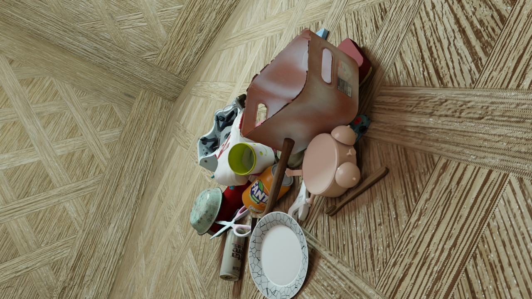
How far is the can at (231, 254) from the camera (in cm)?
105.4
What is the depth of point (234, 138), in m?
1.042
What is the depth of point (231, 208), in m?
1.146
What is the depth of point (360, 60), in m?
0.907
